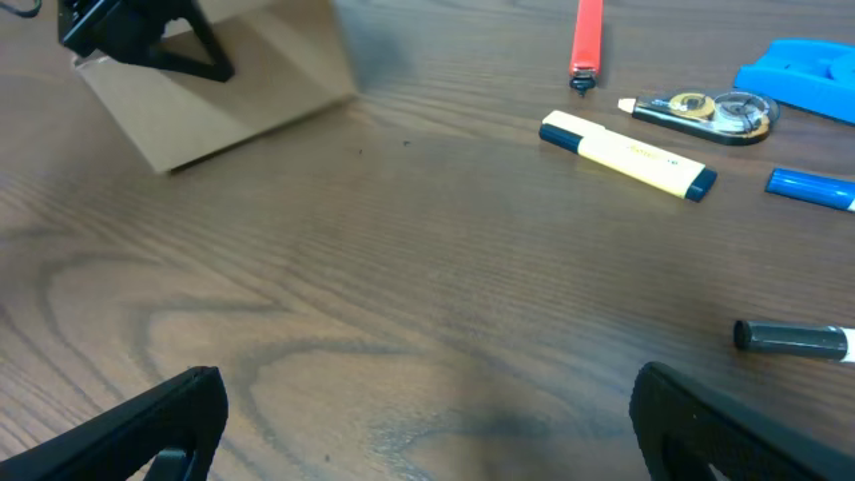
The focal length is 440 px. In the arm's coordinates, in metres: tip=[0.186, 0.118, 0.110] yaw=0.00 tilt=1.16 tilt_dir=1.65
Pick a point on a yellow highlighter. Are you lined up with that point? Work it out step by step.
Yellow highlighter: at (672, 173)
Spot straight below the gripper: below the picture
Offset right in the picture ~ 0.135 m
Offset up in the picture ~ 0.171 m
Picture right, in the arm's axes = (cos(yaw), sin(yaw)) = (cos(0.00), sin(0.00)) = (1.000, 0.000)
Picture up, in the arm's axes = (-sin(yaw), cos(yaw)) = (0.000, 1.000)
Move = offset right * picture right + offset up * picture up = 0.135 * (1.000, 0.000) + 0.171 * (0.000, 1.000) = (0.135, 0.171) m
Goal = tip + move = (0.186, 0.118) + (0.135, 0.171) = (0.321, 0.289) m
Length of the move = sqrt(0.135**2 + 0.171**2) = 0.218 m
Lined up (within 0.02 m)? 0.218 >= 0.02, so no
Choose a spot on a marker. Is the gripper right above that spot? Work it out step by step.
Marker: at (772, 338)
Spot straight below the gripper: below the picture
Offset right in the picture ~ 0.141 m
Offset up in the picture ~ 0.060 m
Picture right, in the arm's axes = (cos(yaw), sin(yaw)) = (cos(0.00), sin(0.00)) = (1.000, 0.000)
Picture up, in the arm's axes = (-sin(yaw), cos(yaw)) = (0.000, 1.000)
Move = offset right * picture right + offset up * picture up = 0.141 * (1.000, 0.000) + 0.060 * (0.000, 1.000) = (0.141, 0.060) m
Goal = tip + move = (0.186, 0.118) + (0.141, 0.060) = (0.327, 0.178) m
Length of the move = sqrt(0.141**2 + 0.060**2) = 0.153 m
Lined up (within 0.02 m)? 0.153 >= 0.02, so no
